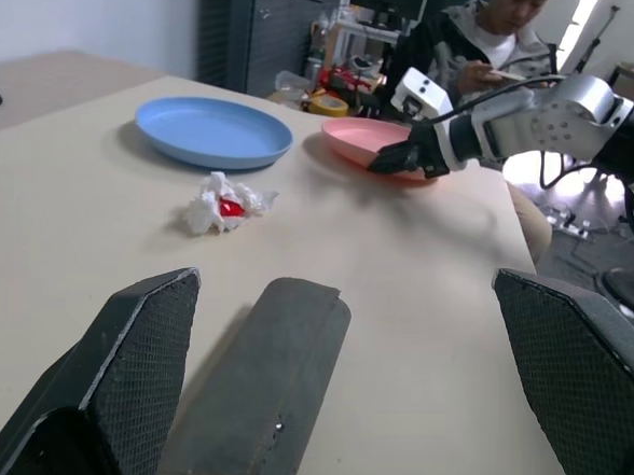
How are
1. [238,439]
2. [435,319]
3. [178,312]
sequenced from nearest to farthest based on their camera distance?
[178,312]
[238,439]
[435,319]

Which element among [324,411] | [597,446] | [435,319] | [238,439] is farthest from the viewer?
[435,319]

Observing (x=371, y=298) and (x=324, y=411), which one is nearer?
(x=324, y=411)

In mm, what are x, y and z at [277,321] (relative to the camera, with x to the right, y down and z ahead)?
(-24, 51, 257)

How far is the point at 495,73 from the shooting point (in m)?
1.003

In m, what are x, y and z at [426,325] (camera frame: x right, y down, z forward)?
(0.082, 0.067, 0.321)

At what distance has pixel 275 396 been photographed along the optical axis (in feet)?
0.701

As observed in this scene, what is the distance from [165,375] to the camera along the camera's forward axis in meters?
0.079

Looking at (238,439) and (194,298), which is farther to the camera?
(238,439)

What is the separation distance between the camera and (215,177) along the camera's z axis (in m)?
0.373

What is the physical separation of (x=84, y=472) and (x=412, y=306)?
11.82 inches

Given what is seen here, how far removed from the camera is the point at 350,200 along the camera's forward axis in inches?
18.77

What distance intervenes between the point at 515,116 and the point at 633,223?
0.567 ft

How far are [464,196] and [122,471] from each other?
21.38 inches

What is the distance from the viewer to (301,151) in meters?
0.571

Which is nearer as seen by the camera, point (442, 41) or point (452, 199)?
point (452, 199)

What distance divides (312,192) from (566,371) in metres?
0.411

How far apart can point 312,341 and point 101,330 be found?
19.2cm

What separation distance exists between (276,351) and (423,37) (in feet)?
4.295

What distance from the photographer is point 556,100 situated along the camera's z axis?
378 mm

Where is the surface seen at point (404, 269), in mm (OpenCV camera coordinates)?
(78, 29, 382)

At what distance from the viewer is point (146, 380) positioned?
7.1cm

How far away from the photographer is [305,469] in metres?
0.208
